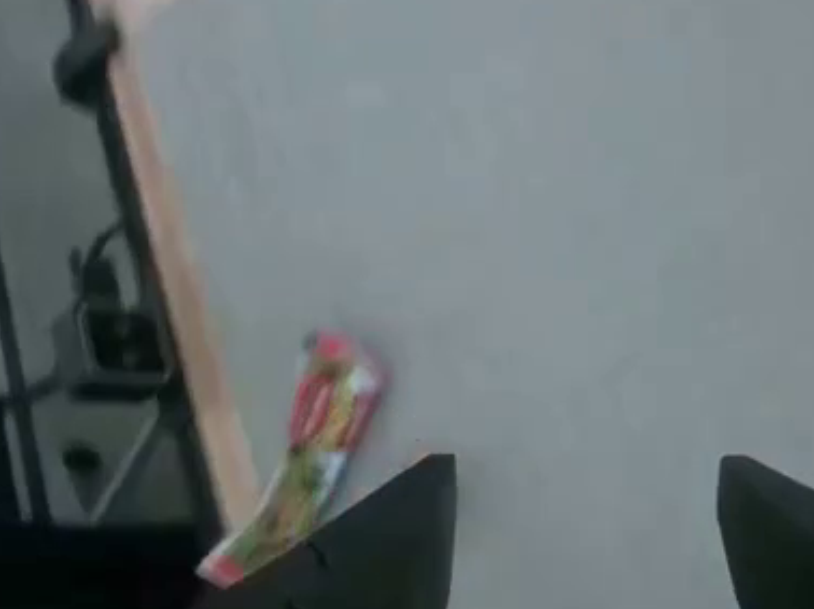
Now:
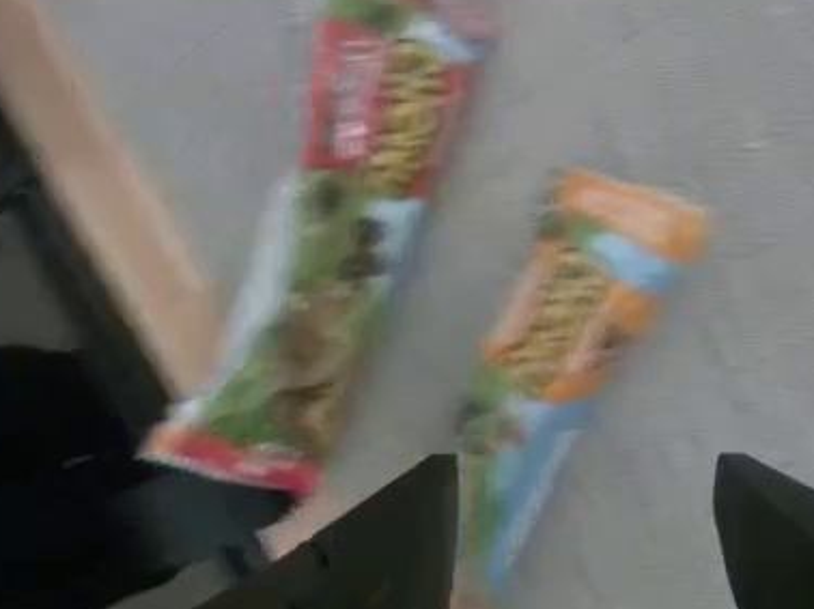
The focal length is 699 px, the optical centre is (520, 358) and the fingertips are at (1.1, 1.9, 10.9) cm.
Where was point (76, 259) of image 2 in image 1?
[203, 474]
